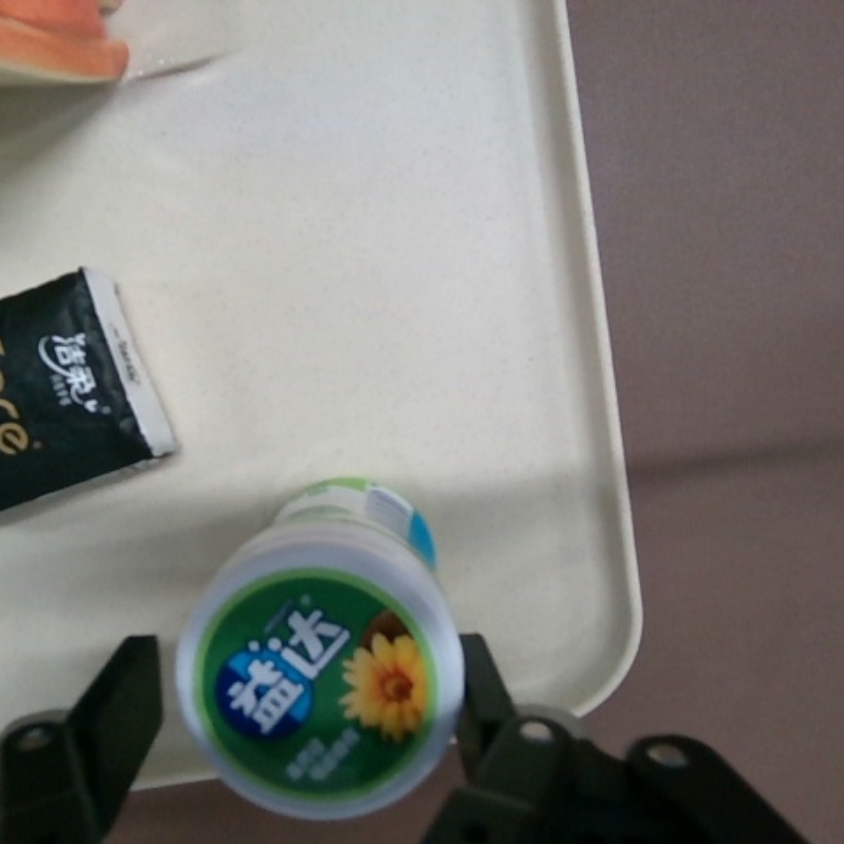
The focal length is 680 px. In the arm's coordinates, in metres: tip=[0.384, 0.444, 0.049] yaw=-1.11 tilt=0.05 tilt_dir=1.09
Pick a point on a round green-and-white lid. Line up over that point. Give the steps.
Round green-and-white lid: at (315, 681)
Where the gripper would land: (309, 655)
Offset right in the image ≈ 0.004 m
Offset up in the image ≈ 0.006 m (measured parallel to the ground, though from here the point appears below the landing spot)
Image right, in the arm's axes = (cos(yaw), sin(yaw)) = (cos(-1.11), sin(-1.11)) = (0.445, -0.896)
Image up, in the arm's axes = (-sin(yaw), cos(yaw)) = (0.896, 0.445)
Move = offset right × image right + offset up × image up = 0.004 × (0.445, -0.896) + 0.006 × (0.896, 0.445) = (0.007, -0.001) m
Target = tip + move = (0.384, 0.444) + (0.007, -0.001) = (0.391, 0.443) m
Length of the move = √(0.007² + (-0.001)²) = 0.007 m
Already lined up (within 0.02 m)? 0.007 < 0.02, so yes
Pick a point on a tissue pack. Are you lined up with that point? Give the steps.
Tissue pack: at (2, 405)
Where the gripper would land: (309, 655)
Offset right in the image ≈ -0.081 m
Offset up in the image ≈ 0.058 m
Image right, in the arm's axes = (cos(yaw), sin(yaw)) = (cos(-1.11), sin(-1.11)) = (0.445, -0.896)
Image up, in the arm's axes = (-sin(yaw), cos(yaw)) = (0.896, 0.445)
Move = offset right × image right + offset up × image up = -0.081 × (0.445, -0.896) + 0.058 × (0.896, 0.445) = (0.016, 0.098) m
Target = tip + move = (0.384, 0.444) + (0.016, 0.098) = (0.400, 0.542) m
Length of the move = √(0.016² + 0.098²) = 0.099 m
Lined up (within 0.02 m)? 0.099 ≥ 0.02, so no
